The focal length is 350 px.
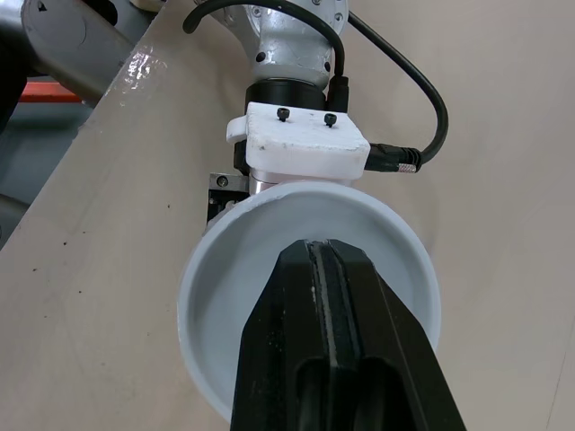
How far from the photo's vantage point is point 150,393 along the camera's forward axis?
0.206 m

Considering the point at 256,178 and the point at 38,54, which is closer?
the point at 256,178

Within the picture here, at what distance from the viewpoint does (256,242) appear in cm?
10.4

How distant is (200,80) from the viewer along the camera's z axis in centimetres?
24.6

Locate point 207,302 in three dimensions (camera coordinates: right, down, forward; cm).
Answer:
(-2.2, 2.3, 9.4)

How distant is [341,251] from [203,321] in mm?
42

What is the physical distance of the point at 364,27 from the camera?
212 mm

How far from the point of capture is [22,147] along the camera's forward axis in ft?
2.668

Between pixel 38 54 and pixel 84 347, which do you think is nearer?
pixel 84 347

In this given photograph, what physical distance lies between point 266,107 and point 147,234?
12.2cm

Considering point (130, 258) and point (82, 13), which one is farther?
point (82, 13)

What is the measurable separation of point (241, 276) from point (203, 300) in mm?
13

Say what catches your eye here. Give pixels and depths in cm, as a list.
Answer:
- white bowl (208, 270): 9.4 cm

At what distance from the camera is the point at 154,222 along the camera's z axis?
0.734 ft

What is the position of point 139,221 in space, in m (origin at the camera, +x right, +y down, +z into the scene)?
(-0.095, 0.004, 0.223)

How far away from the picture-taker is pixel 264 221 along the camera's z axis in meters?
0.105

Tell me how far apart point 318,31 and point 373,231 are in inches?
4.97

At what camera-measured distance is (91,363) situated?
20.4cm
